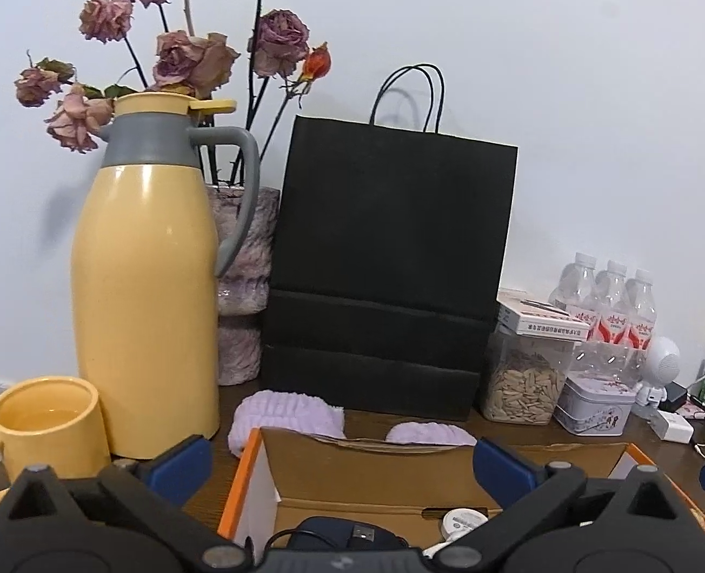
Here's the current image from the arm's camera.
Input: How much distance lies between the spot at pixel (x=393, y=226) and the spot at pixel (x=77, y=322), point to point? (in inches) Digits only.
Output: 12.7
Input: Assess if the spot at pixel (x=421, y=6) is at a larger distance from the camera than the spot at pixel (x=544, y=453).
Output: yes
Input: What's the distance between the spot at pixel (x=653, y=231) and the spot at pixel (x=544, y=453)? (in inches) Digits only.
Output: 18.9
Input: How far is it from the spot at pixel (x=661, y=379) over to the spot at pixel (x=109, y=162)? (in inches) Digits only.
Output: 30.2
Input: Estimate depth: the spot at pixel (x=661, y=379). (in inches) Digits only.
Output: 19.5
